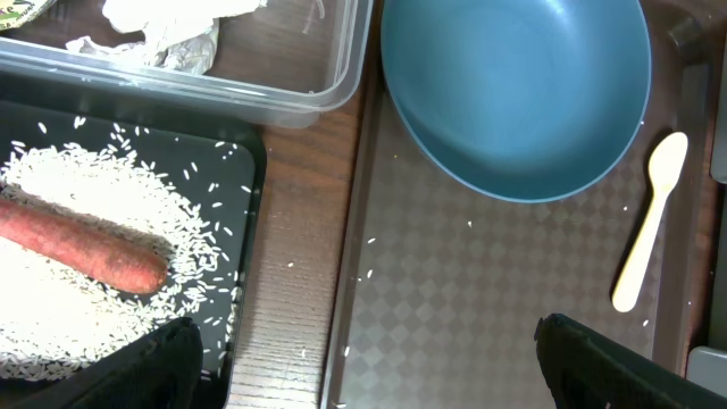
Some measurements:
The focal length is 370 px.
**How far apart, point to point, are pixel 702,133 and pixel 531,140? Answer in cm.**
About 17.0 cm apart.

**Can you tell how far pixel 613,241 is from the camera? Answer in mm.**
It's 313 mm away.

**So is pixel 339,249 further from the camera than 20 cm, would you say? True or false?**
True

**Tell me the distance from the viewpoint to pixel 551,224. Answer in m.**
0.301 m from the camera.

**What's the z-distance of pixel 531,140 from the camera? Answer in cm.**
Roughly 29.3 cm.

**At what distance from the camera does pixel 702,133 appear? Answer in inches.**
The depth is 12.7 in.

